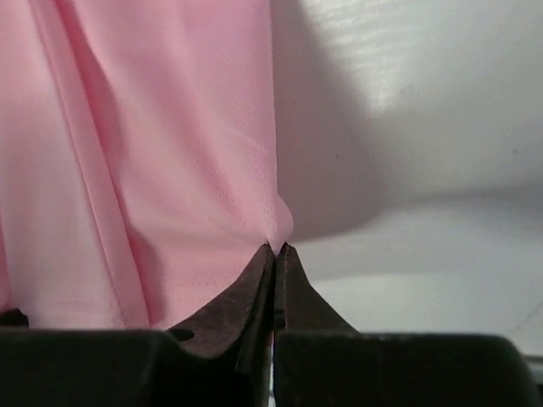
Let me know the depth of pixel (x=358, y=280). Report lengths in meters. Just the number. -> 0.199
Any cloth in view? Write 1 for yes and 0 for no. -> 1
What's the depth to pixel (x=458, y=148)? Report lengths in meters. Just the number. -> 0.153
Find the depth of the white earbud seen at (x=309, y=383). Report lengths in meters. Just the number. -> No white earbud visible
